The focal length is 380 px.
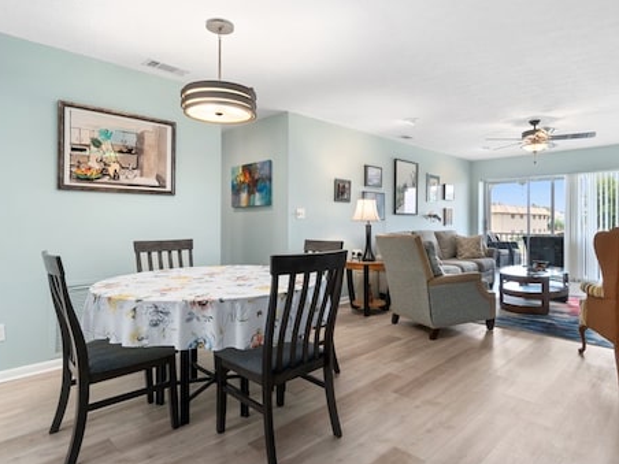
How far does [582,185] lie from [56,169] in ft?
24.3

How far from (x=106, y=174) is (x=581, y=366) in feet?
13.1

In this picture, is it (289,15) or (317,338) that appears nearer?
(317,338)

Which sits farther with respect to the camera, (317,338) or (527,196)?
(527,196)

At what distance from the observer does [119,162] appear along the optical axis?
128 inches

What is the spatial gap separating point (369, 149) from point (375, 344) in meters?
3.02

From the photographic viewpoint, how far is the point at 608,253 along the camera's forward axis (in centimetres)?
250

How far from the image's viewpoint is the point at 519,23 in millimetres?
2371

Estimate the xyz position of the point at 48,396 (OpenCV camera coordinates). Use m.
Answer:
(-1.62, 1.02, 2.54)

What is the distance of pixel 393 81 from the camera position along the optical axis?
3.45 metres

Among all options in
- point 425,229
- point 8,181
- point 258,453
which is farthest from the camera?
point 425,229

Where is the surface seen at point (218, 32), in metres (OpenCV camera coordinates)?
(-0.60, -1.35, 2.59)

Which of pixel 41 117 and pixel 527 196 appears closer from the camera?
pixel 41 117

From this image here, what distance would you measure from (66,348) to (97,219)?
142 cm

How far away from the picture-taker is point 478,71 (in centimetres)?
318

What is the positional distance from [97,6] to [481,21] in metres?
2.37

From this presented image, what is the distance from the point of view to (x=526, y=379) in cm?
257

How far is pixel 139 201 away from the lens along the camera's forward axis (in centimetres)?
338

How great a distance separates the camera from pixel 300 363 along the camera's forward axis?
1.90m

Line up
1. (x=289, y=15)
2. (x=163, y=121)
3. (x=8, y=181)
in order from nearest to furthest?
(x=289, y=15) < (x=8, y=181) < (x=163, y=121)

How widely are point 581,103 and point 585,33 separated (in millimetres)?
1792

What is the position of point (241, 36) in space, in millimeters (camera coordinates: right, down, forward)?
(-462, -1368, 2669)

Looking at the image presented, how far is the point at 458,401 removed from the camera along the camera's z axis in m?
2.30
